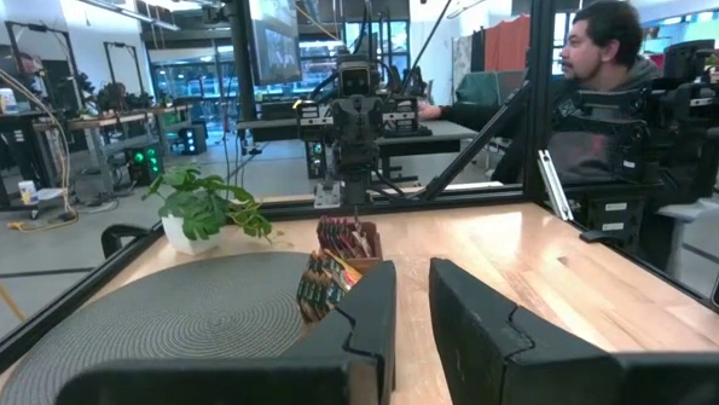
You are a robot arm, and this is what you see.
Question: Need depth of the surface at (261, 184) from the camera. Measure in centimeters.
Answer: 302.4 cm

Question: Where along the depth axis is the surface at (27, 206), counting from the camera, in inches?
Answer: 125.2 in

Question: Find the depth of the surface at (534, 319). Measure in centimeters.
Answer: 6.7 cm

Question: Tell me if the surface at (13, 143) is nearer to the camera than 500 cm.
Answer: yes

